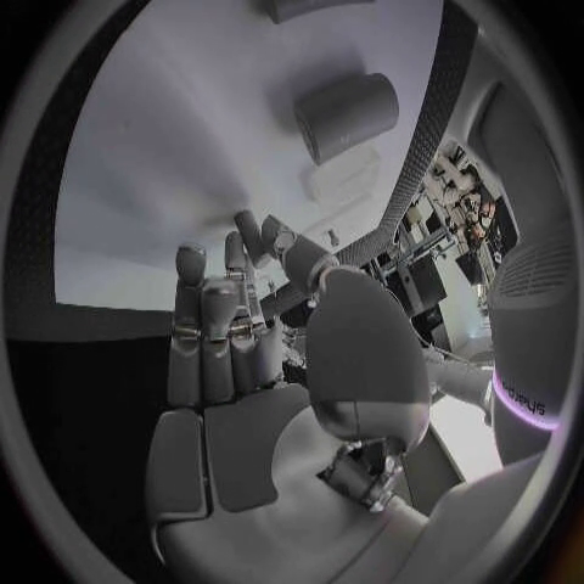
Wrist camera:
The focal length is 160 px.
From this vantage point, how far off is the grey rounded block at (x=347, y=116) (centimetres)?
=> 6.5 centimetres.
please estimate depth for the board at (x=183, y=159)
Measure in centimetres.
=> 6.7 centimetres.
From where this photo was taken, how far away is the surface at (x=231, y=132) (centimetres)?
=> 7.3 centimetres.
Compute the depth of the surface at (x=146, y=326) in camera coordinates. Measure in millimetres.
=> 230 millimetres.
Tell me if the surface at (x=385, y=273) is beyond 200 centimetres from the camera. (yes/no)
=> No.
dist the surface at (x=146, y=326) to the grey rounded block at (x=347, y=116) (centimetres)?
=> 35.7 centimetres.
